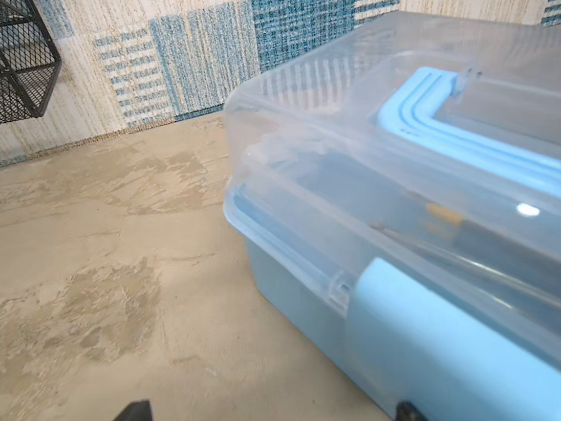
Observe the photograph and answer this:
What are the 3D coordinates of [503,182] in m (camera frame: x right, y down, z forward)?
(0.064, -0.007, 0.097)

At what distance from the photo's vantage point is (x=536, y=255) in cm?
9.1

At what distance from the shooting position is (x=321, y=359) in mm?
186

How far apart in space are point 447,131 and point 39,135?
0.493 metres

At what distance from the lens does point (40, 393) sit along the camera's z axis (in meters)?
0.187

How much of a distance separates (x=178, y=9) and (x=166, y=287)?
1.085ft

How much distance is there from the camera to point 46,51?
36.6 cm

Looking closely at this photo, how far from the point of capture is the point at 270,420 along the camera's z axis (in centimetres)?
16.5

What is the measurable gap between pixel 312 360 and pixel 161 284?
0.124 m

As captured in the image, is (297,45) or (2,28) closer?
(2,28)

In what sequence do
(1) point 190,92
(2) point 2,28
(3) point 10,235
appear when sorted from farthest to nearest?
(1) point 190,92, (2) point 2,28, (3) point 10,235

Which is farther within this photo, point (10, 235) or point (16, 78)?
point (10, 235)

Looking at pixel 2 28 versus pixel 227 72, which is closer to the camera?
pixel 2 28

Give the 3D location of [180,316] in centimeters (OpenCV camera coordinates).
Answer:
(-6.9, 6.8, 21.8)

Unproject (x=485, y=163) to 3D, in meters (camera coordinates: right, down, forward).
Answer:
(0.063, -0.013, 0.105)

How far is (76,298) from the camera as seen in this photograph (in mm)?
238

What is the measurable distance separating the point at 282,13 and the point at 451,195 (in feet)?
1.381

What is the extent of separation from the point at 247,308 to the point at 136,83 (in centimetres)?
34.9

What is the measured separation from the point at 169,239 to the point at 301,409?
16.7cm

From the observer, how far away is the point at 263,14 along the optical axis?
440 mm

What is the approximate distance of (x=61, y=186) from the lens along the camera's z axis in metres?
0.352

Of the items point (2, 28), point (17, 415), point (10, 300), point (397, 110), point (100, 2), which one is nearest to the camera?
point (397, 110)

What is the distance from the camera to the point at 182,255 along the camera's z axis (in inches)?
10.16
